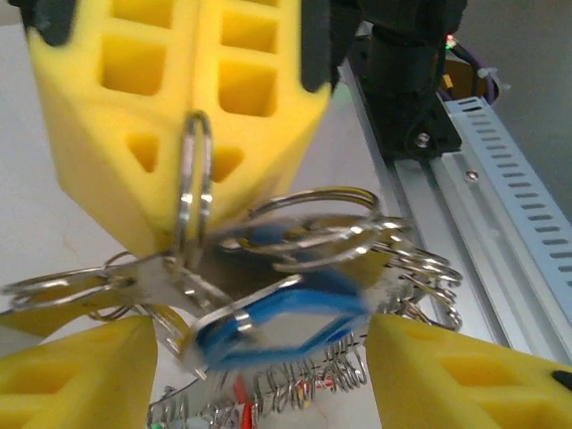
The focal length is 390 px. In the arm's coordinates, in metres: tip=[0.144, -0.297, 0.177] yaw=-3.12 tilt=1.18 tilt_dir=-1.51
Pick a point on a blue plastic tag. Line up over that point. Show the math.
Blue plastic tag: at (280, 318)
Spot straight below the gripper: (261, 335)
Offset right in the picture ≈ 0.007 m
Offset up in the picture ≈ -0.008 m (as if seen from straight overhead; perspective puts the point's pixel above the landing spot)
Picture right, in the arm's axes = (cos(yaw), sin(yaw)) = (cos(-3.12), sin(-3.12)) = (-1.000, -0.022)
Picture up, in the arm's axes = (-sin(yaw), cos(yaw)) = (0.022, -1.000)
Move = offset right × picture right + offset up × picture up = 0.007 × (-1.000, -0.022) + (-0.008) × (0.022, -1.000) = (-0.007, 0.008) m
New position = tip + move = (0.144, -0.297) + (-0.007, 0.008) = (0.137, -0.289) m
Distance to move = √((-0.007)² + 0.008²) = 0.011 m
Lined up already (within 0.02 m)? 0.011 < 0.02, so yes
